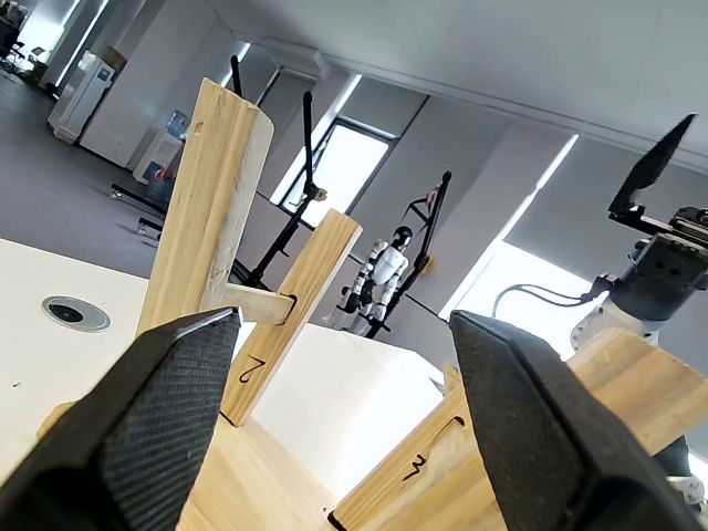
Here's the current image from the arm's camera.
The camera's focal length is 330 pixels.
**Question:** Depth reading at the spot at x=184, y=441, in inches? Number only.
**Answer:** 2.7

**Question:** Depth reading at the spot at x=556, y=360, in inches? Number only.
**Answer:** 2.6

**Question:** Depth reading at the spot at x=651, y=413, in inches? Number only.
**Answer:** 6.2

